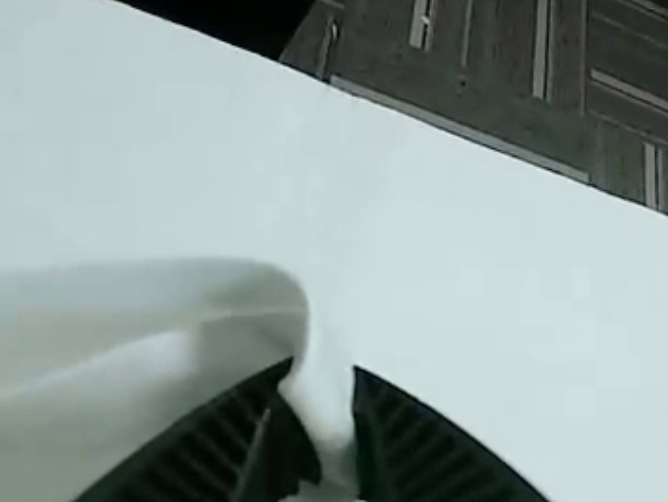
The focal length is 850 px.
Input: Compute the depth of point (451,107) in camera coordinates. Roughly is fine.
Output: Around 1.41 meters.
Input: What's the depth to point (421,455)? Roughly is fine.
Output: Around 0.11 meters.
Input: Point (489,143) and point (421,33): distance? Roughly is fine.
Output: Around 0.23 meters.
Input: Could you estimate how far point (500,425) is from the camera? Roughly is fine.
Output: Around 0.35 meters.
Input: What's the depth of point (112,245) in this frame? Roughly is fine.
Output: Around 0.33 meters.
Input: Of point (8,72) and point (421,33), which sits deeper in the scene?
Output: Point (421,33).
Input: What's the camera's distance to point (489,143)? Roughly is fine.
Output: Around 1.40 meters.
